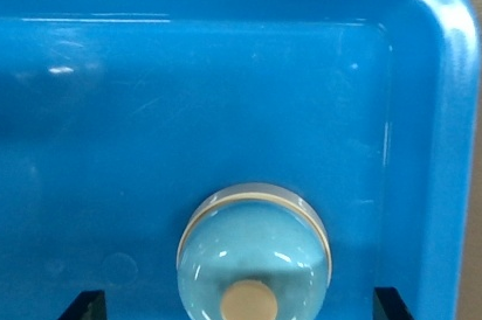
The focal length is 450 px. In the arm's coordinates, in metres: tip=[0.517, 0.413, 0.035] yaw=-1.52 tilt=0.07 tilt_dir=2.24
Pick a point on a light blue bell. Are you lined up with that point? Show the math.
Light blue bell: at (256, 262)
Going straight down, the gripper lands at: (239, 297)
Error right in the image ~ 0.007 m
Error up in the image ~ 0.015 m
Image right, in the arm's axes = (cos(yaw), sin(yaw)) = (cos(-1.52), sin(-1.52)) = (0.051, -0.999)
Image up, in the arm's axes = (-sin(yaw), cos(yaw)) = (0.999, 0.051)
Move = error right * image right + error up * image up = 0.007 * (0.051, -0.999) + 0.015 * (0.999, 0.051) = (0.015, -0.006) m
Target = tip + move = (0.517, 0.413) + (0.015, -0.006) = (0.532, 0.407) m
Distance to move = sqrt(0.015**2 + (-0.006)**2) = 0.016 m
Lined up (within 0.02 m)? 0.016 < 0.02, so yes
